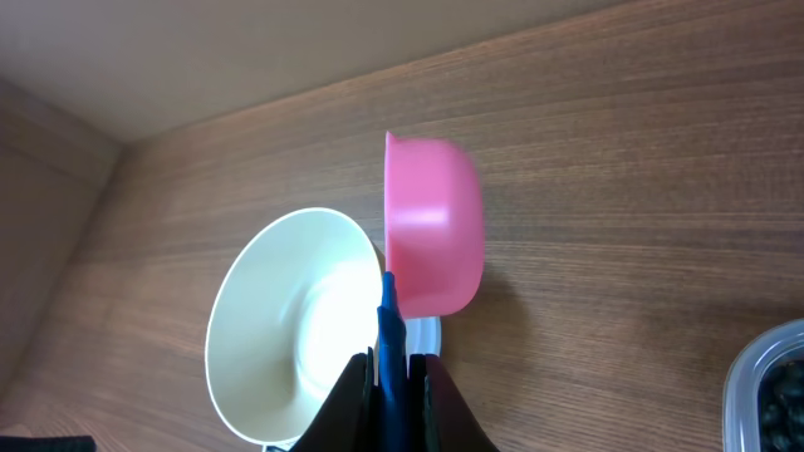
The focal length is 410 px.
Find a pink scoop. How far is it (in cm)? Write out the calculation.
Pixel: (434, 201)
Edges: (386, 225), (481, 223)
Apparent size = √((481 − 386)² + (225 − 223)²) = 95 px
True size ≈ 3.2 cm
Distance from the camera = focal length × true size / apparent size = 410 × 3.2 / 95 = 13.8 cm
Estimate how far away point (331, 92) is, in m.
0.552
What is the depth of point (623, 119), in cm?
32.2
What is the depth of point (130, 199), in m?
0.773
